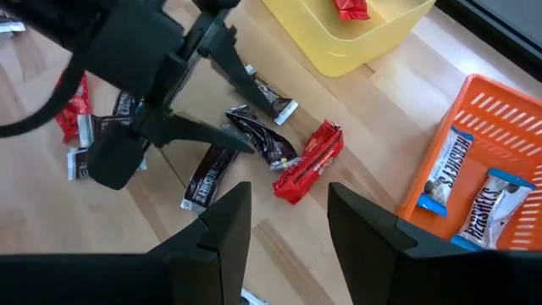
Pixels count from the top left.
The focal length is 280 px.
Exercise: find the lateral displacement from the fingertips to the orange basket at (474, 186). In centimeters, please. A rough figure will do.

right 18 centimeters

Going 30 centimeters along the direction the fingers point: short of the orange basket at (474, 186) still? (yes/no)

no

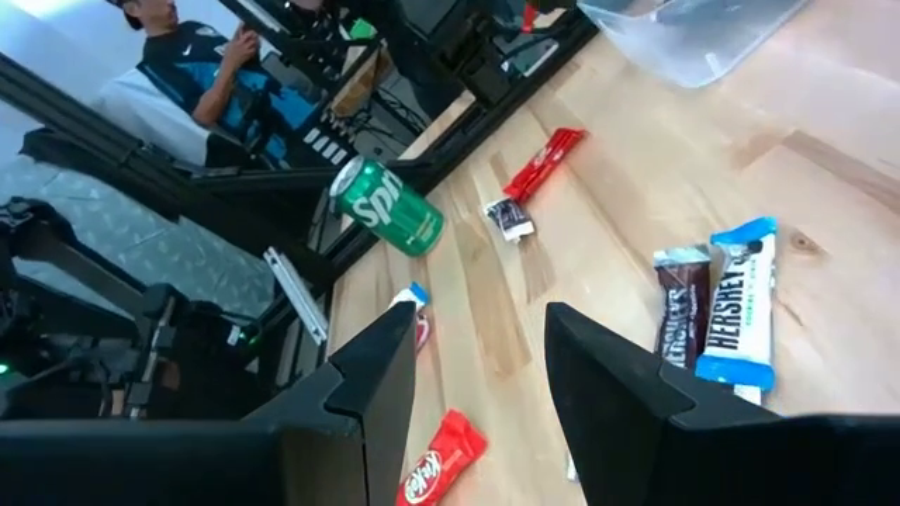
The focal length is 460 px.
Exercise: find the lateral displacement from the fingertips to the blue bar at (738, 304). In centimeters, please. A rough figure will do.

right 14 centimeters

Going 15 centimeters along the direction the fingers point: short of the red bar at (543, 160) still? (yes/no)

yes

